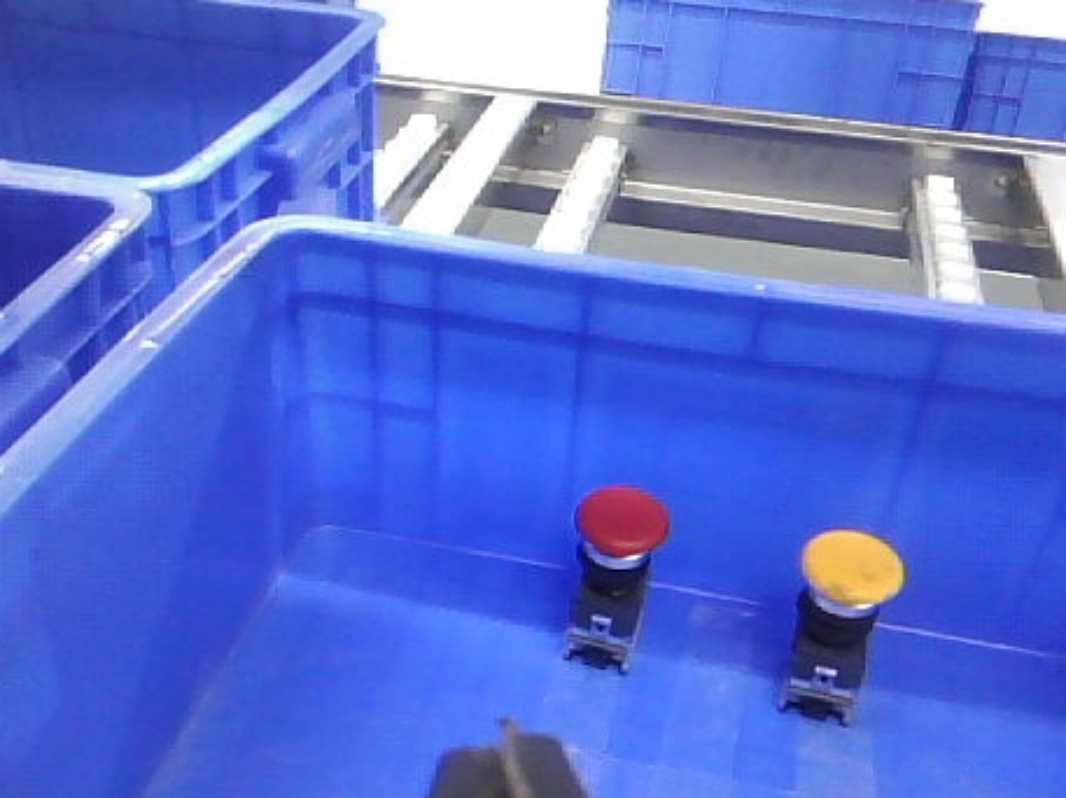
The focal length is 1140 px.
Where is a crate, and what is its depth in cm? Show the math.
Position in the image: (838, 52)
Endpoints: (609, 33), (965, 65)
Size in pixels = sqrt((965 - 609)**2 + (65 - 33)**2) = 357 px
Real size ~ 34.1 cm
Distance = focal length * real size / size in pixels = 1140 * 34.1 / 357 = 108.9 cm
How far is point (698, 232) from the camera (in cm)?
98.3
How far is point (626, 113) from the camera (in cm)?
96.8
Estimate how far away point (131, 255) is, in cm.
46.1
